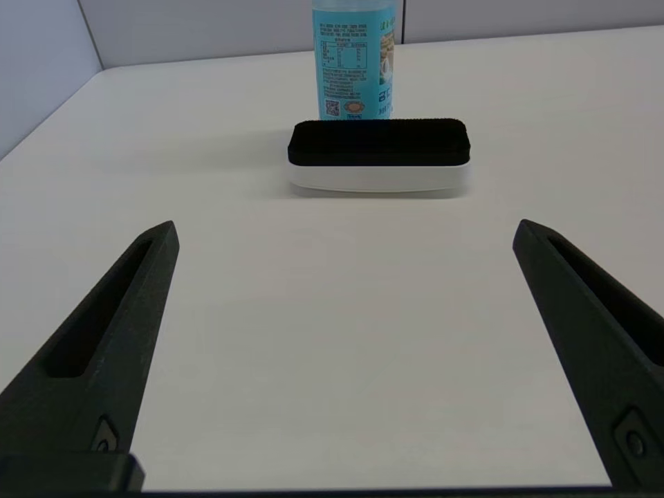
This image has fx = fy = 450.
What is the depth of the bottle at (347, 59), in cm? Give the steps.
Physical size ≈ 5.8 cm
Edges: (315, 59), (393, 59)
Size in the image = 393 - 315 = 78 px
Distance = focal length * physical size / size in the image = 450 * 5.8 / 78 = 33.5 cm
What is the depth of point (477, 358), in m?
0.214
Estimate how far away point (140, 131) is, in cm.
43.9
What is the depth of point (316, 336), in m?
0.232
